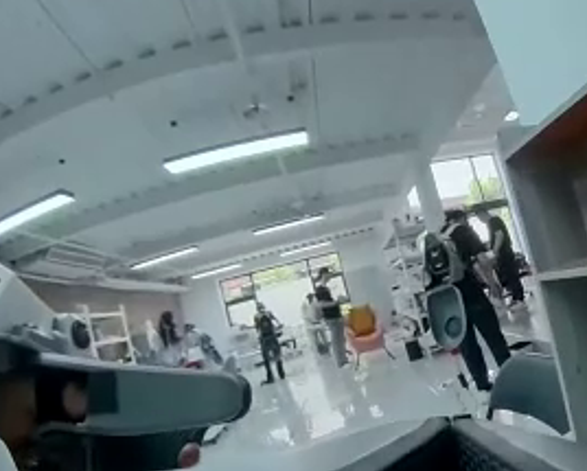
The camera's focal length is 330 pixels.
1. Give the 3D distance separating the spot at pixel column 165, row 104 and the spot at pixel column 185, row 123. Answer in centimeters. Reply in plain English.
Straight-line distance, the spot at pixel column 165, row 104 to the spot at pixel column 185, row 123: 33.5 centimeters.
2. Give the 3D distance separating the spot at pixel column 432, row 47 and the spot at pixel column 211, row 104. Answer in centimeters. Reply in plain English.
Straight-line distance, the spot at pixel column 432, row 47 to the spot at pixel column 211, row 104: 183.3 centimeters.
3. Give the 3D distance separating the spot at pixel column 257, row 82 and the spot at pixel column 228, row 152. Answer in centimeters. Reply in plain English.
Straight-line distance, the spot at pixel column 257, row 82 to the spot at pixel column 228, row 152: 60.2 centimeters.
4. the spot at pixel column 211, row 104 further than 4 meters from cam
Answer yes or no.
no
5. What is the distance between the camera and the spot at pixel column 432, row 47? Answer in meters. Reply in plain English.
The z-distance from the camera to the spot at pixel column 432, row 47 is 2.279 meters.
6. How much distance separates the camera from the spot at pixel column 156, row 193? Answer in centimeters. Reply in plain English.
From the viewpoint of this photo, the spot at pixel column 156, row 193 is 409.1 centimeters away.
